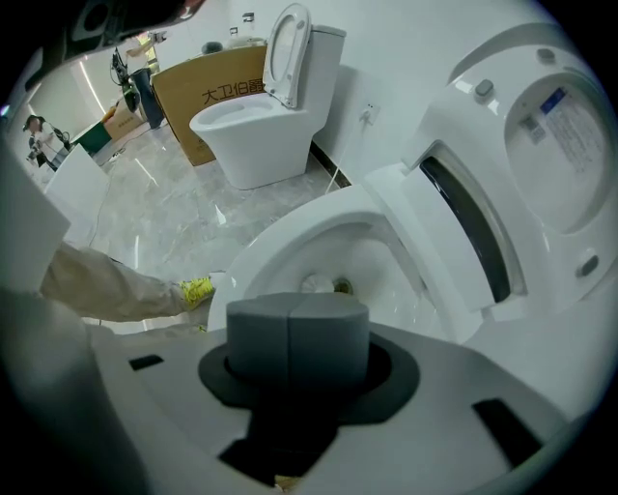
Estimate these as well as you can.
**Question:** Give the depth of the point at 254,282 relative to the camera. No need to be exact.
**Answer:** around 210 mm

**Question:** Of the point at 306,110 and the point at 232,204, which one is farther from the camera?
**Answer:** the point at 232,204

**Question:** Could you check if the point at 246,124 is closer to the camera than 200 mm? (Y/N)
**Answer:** N

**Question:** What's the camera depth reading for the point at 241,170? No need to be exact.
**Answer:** around 623 mm

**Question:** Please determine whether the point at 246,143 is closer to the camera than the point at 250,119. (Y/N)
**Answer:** N

